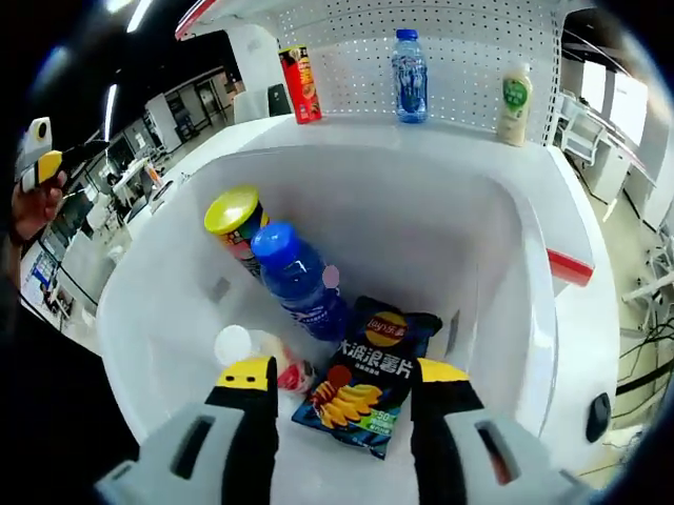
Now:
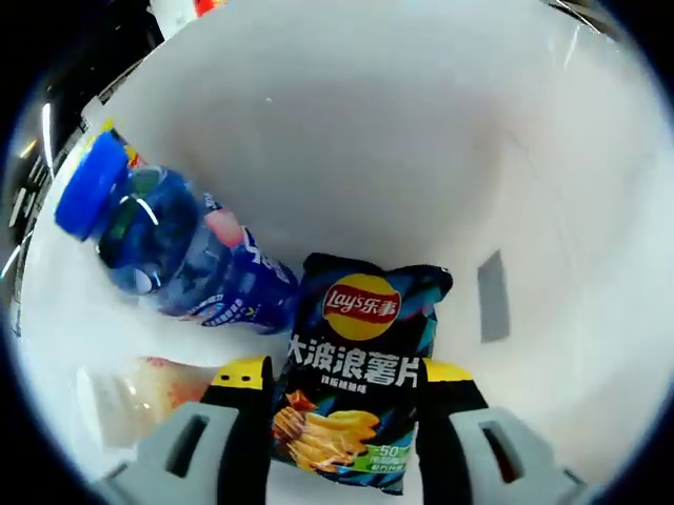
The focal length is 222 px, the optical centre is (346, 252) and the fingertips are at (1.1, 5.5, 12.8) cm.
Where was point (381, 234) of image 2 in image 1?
[404, 291]
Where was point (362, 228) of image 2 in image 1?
[394, 287]
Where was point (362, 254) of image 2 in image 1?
[392, 301]
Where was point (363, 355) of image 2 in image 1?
[381, 354]
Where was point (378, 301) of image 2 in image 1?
[395, 328]
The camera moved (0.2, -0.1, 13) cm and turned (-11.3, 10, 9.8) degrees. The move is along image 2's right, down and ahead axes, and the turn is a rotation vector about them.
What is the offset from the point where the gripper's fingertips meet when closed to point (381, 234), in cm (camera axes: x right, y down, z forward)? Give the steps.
Match in image 1: (404, 291)
Lens distortion: too large to triangulate
Depth by eye ≈ 15.9 cm
Right of the camera = (x - centre x) · depth / focal length = (381 - 346) · 15.9 / 222 = 2.5 cm
Down from the camera = (y - centre y) · depth / focal length = (234 - 252) · 15.9 / 222 = -1.3 cm
Offset = (right, down, depth) - fingertips = (2.5, -1.3, 15.9) - (1.1, 5.5, 12.8) = (1.4, -6.8, 3.1) cm
Between the fingers? no
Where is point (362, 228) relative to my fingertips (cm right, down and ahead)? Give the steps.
Match in image 1: (394, 287)
Lens distortion: small
Without the rotation = (394, 287) rotated by (11.3, -10, -9.8) degrees = (356, 238)
Disparity in y = 238 - 228 = 10 px
Pixels from centre = 238 - 252 = -14 px
Depth = (focal length · move down - pixels from centre · move ahead) / disparity = (222 · (-0.1) - (-14) · 13) / 10 = (-22.2 - (-182)) / 10 = 159.8 / 10 = 16.0 cm
Right of the camera = (x - centre x) · depth / focal length = (362 - 346) · 16.0 / 222 = 1.2 cm
Down from the camera = (y - centre y) · depth / focal length = (228 - 252) · 16.0 / 222 = -1.7 cm
Offset = (right, down, depth) - fingertips = (1.2, -1.7, 16.0) - (1.1, 5.5, 12.8) = (0.1, -7.2, 3.2) cm
Between the fingers? no
